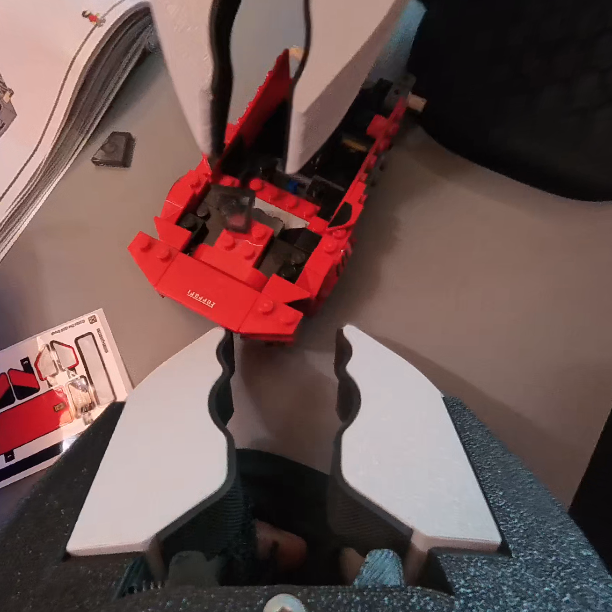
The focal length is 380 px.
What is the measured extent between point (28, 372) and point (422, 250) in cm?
17.4

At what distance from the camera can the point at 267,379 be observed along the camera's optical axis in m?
0.150

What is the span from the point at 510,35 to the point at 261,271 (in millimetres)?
148

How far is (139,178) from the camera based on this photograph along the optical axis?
177 millimetres

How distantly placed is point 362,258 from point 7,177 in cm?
16.2

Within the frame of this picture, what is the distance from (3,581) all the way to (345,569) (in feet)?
0.355

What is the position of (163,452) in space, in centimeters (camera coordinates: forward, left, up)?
(7.4, 3.0, -3.1)

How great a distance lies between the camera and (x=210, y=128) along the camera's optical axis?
4.86 inches

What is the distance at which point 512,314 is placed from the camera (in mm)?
161

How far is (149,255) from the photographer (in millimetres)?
130

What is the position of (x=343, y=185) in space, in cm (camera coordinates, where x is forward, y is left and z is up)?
(16.1, -1.4, 4.7)

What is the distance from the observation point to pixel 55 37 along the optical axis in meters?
0.174

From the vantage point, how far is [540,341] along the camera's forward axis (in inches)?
6.21

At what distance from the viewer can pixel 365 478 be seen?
0.070 metres

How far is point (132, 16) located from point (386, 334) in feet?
0.589

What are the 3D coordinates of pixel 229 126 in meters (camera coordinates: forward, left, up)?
(0.153, 0.030, 0.067)

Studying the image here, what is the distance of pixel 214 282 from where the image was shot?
12.7 centimetres

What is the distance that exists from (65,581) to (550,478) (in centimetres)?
15.9
